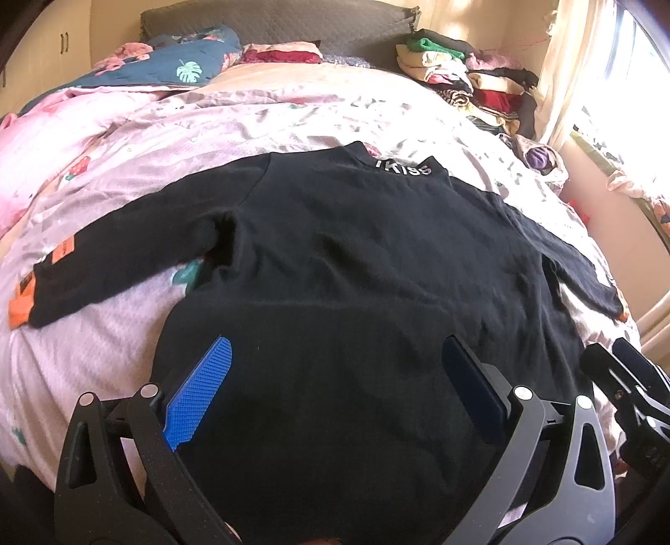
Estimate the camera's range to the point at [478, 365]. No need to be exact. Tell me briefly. Estimated at 8 cm.
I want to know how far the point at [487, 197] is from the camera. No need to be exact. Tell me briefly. Somewhere near 35 cm.
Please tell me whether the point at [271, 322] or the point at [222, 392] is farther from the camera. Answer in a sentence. The point at [271, 322] is the more distant one.
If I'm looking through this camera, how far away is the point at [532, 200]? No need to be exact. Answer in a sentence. That's 41 cm.
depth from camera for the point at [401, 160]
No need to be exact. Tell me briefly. 38 cm or so.
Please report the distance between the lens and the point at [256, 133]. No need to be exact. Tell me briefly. Looks like 38 cm.
